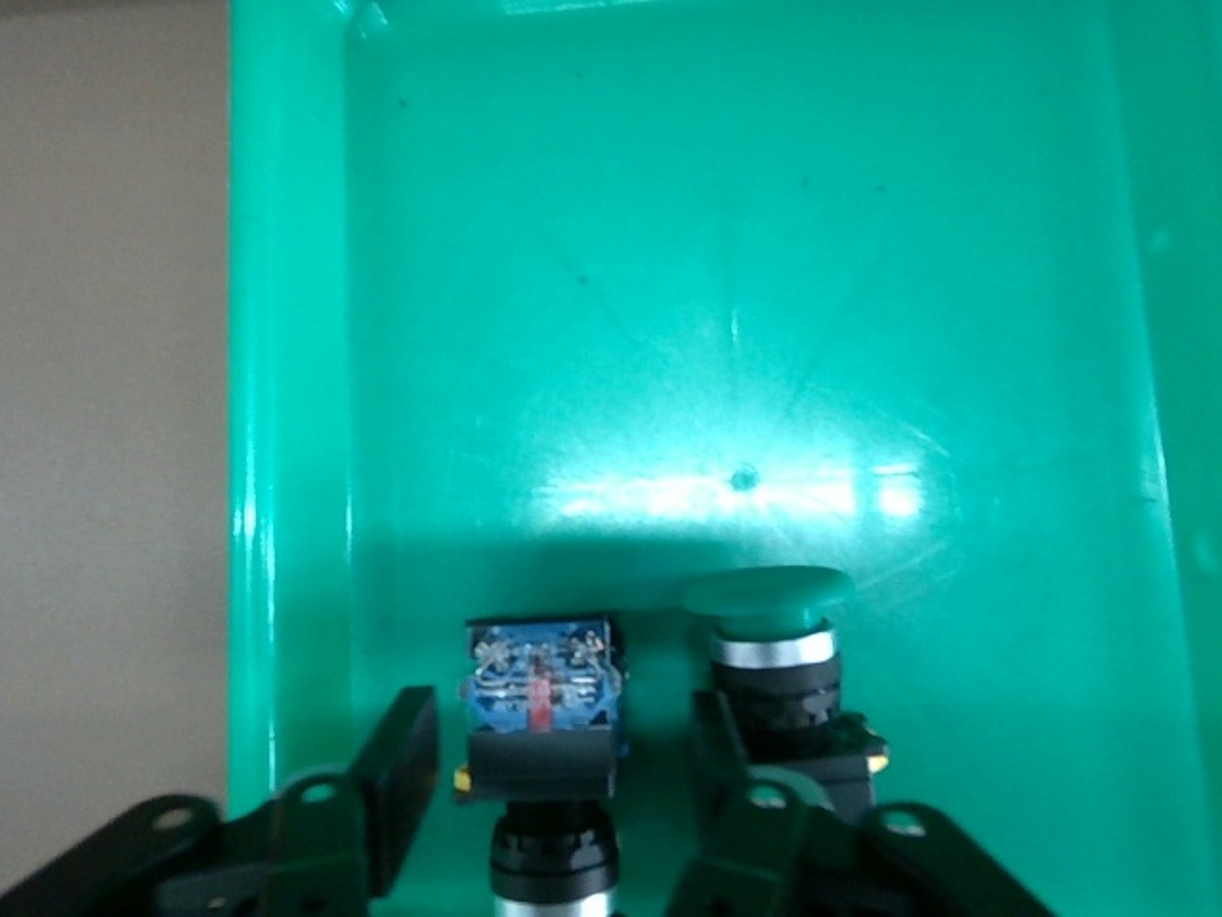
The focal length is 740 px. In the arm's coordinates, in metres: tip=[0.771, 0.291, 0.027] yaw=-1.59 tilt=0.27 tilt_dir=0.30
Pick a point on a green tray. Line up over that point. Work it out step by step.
Green tray: at (631, 297)
Spot straight below the gripper: (567, 730)
Error right in the picture: about 0.015 m
Error up in the picture: about 0.109 m
Picture right, in the arm's axes = (cos(yaw), sin(yaw)) = (cos(-1.59), sin(-1.59)) = (-0.019, -1.000)
Picture up, in the arm's axes = (-sin(yaw), cos(yaw)) = (1.000, -0.019)
Move = error right * picture right + error up * picture up = 0.015 * (-0.019, -1.000) + 0.109 * (1.000, -0.019) = (0.109, -0.017) m
Goal = tip + move = (0.771, 0.291) + (0.109, -0.017) = (0.880, 0.274) m
Distance to move = sqrt(0.109^2 + (-0.017)^2) = 0.110 m
Lined up to begin with (within 0.02 m)? 0.110 >= 0.02, so no
